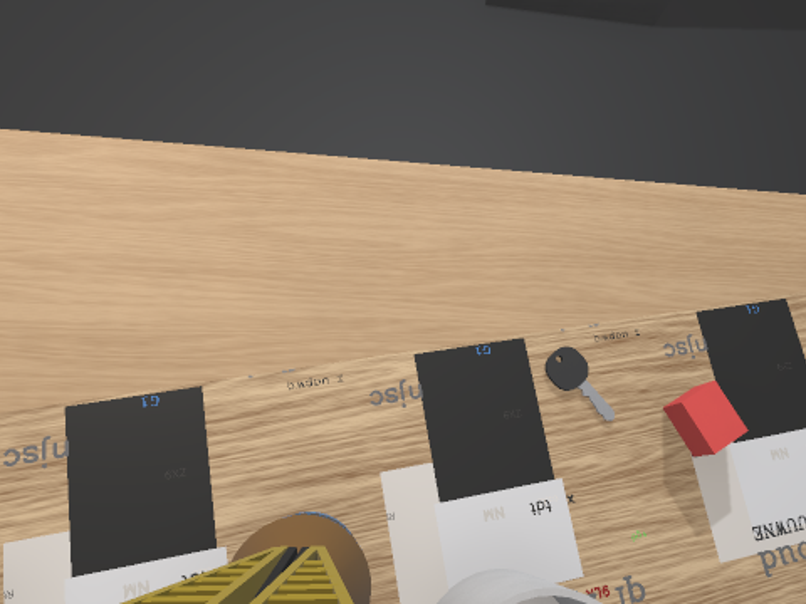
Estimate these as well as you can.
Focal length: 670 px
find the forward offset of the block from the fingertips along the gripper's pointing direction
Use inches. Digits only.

9.7

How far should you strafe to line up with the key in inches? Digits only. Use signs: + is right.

+3.9

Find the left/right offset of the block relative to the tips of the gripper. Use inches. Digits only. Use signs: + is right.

+6.6

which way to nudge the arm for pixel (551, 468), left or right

right

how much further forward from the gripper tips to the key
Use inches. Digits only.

10.3

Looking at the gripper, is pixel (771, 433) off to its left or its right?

right

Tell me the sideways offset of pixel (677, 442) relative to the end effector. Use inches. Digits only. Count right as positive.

+6.2

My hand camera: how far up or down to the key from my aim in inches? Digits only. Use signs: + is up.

+0.3

